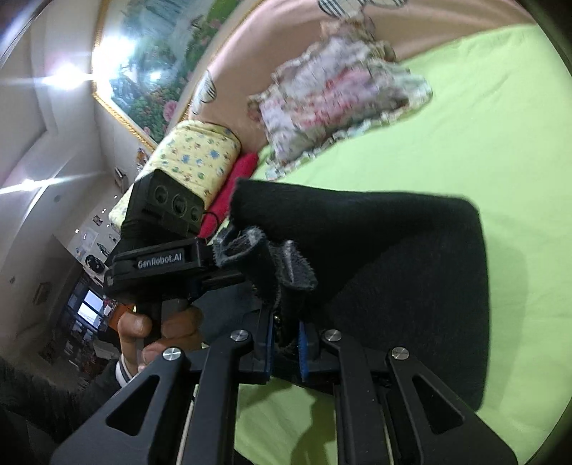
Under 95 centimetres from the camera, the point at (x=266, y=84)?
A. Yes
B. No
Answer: A
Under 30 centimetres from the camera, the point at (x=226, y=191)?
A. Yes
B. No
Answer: B
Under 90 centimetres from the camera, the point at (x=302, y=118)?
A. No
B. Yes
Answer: B
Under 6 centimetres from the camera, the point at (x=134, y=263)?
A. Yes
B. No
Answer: B
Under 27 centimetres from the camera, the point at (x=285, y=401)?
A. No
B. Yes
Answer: B
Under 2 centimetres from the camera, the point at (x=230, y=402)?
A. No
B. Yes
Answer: A
